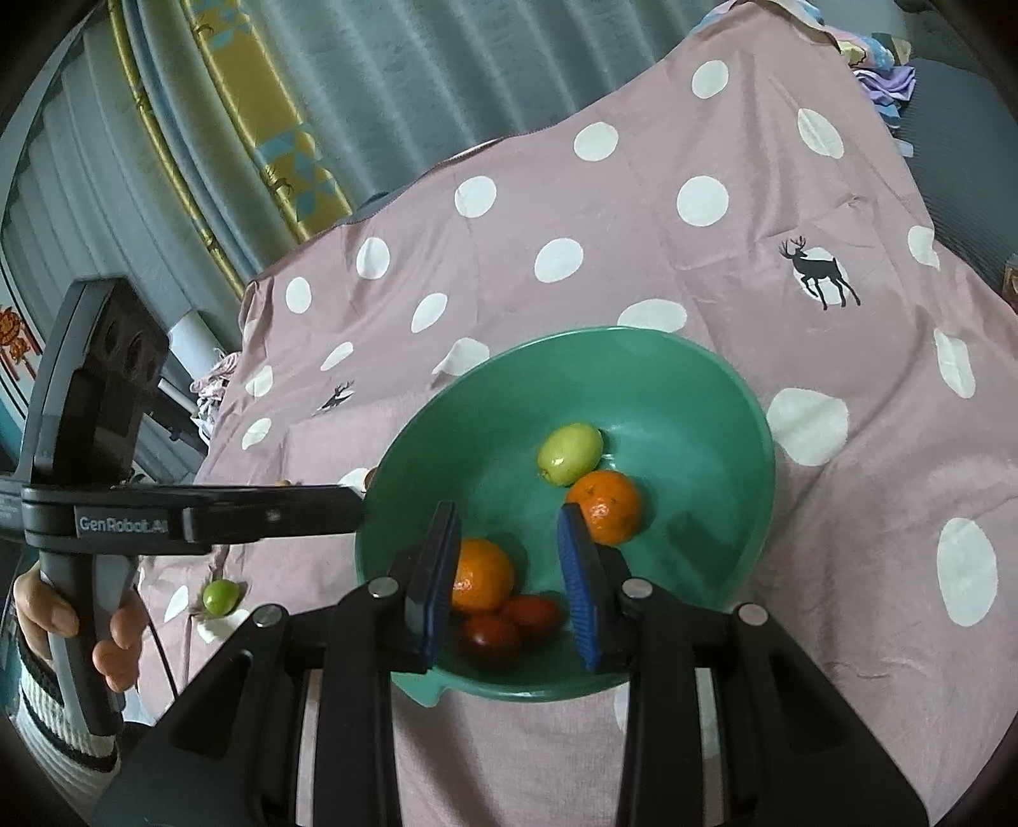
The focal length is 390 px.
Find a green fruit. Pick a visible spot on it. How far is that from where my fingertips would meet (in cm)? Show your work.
Where the fingertips would meet: at (515, 523), depth ≈ 12.9 cm
Green fruit: at (574, 449), depth ≈ 23.5 cm
Forward = object depth - fingertip depth = 23.5 - 12.9 = 10.6 cm
Right of the fingertips ≈ 3.7 cm
Down from the fingertips ≈ -1.6 cm
Distance = √(forward² + right² + down²) = √(10.6² + 3.7² + (-1.6)²) = 11.3 cm
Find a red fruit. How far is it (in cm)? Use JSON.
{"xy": [535, 616], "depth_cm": 17.5}
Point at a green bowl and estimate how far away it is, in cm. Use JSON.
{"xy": [684, 426], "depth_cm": 21.4}
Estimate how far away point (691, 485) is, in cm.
20.5
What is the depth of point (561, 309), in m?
0.417
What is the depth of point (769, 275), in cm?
31.2
